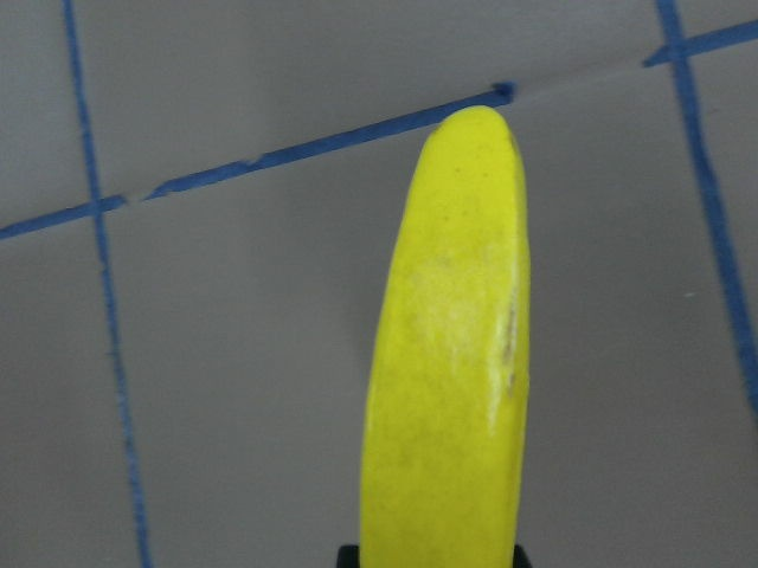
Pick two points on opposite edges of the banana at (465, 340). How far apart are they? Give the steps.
Physical span ≈ 3.8 cm
Edges: (378, 333), (527, 345)
Span in pixels = √((527 − 378)² + (345 − 333)²) = 149 px
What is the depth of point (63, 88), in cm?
42.1
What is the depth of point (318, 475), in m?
0.35
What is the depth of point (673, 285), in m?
0.30
